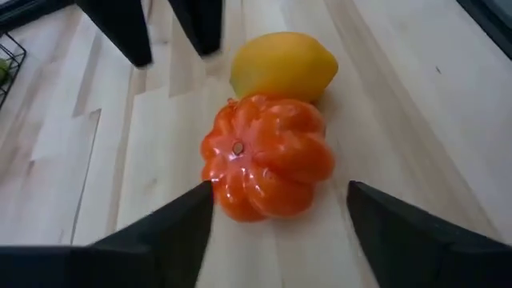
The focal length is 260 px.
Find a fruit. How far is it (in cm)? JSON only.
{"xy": [267, 155], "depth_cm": 13.0}
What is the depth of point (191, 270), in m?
0.081
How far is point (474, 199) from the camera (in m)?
0.148
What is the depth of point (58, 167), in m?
0.267
